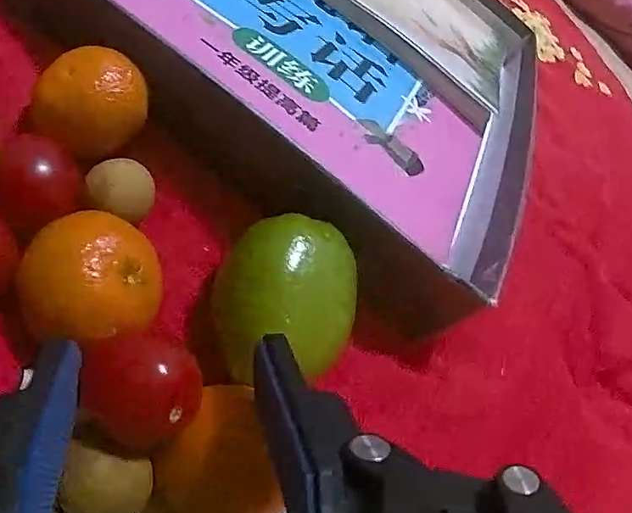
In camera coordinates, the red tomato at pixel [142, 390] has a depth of 10.7 cm.
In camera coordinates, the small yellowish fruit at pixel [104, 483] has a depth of 10.7 cm.
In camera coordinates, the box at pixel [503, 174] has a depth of 24.9 cm.
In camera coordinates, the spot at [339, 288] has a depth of 15.2 cm.
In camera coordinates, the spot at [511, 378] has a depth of 20.4 cm.
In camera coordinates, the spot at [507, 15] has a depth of 36.8 cm.
